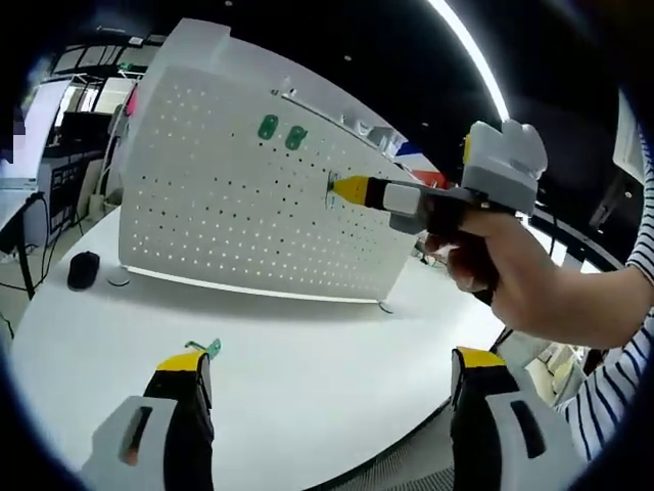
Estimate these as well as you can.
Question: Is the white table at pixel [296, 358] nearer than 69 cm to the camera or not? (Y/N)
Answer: Y

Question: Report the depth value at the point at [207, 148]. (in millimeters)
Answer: Its depth is about 277 mm.

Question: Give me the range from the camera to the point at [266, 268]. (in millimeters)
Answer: Depth: 423 mm.

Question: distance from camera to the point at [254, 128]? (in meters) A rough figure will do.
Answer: 0.30 m.

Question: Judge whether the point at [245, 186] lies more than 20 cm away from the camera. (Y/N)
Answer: Y

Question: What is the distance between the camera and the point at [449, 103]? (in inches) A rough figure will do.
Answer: It's roughly 81 in from the lens.

